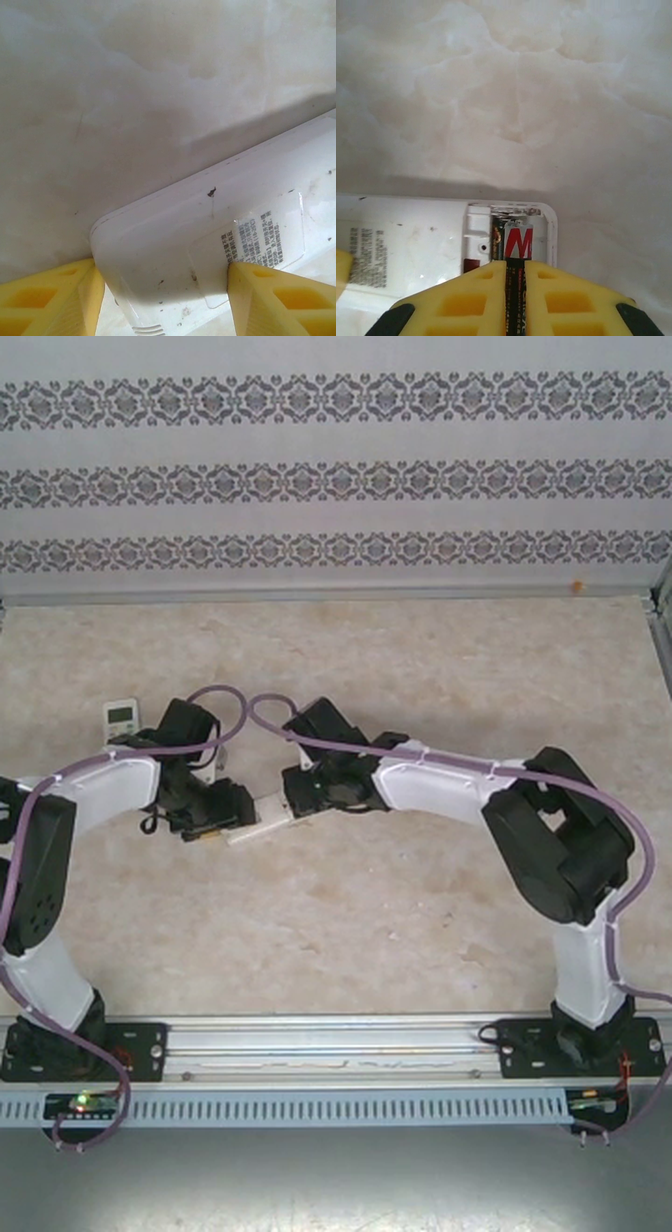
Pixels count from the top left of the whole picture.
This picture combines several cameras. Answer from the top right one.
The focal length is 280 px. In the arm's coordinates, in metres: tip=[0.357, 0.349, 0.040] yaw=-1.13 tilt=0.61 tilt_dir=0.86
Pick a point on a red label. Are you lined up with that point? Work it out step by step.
Red label: pixel (519, 244)
Where the gripper would land if lowered straight down: (532, 258)
Gap right in the picture ~ 0.001 m
Gap up in the picture ~ 0.009 m
Picture right, in the arm's axes = (cos(yaw), sin(yaw)) = (cos(-1.13), sin(-1.13)) = (0.427, -0.904)
Picture up, in the arm's axes = (-sin(yaw), cos(yaw)) = (0.904, 0.427)
Move = gap right * picture right + gap up * picture up = 0.001 * (0.427, -0.904) + 0.009 * (0.904, 0.427) = (0.009, 0.003) m
Target = tip + move = (0.357, 0.349) + (0.009, 0.003) = (0.366, 0.352) m
Length of the move = sqrt(0.009**2 + 0.003**2) = 0.009 m
Lined up (within 0.02 m)? 0.009 < 0.02, so yes
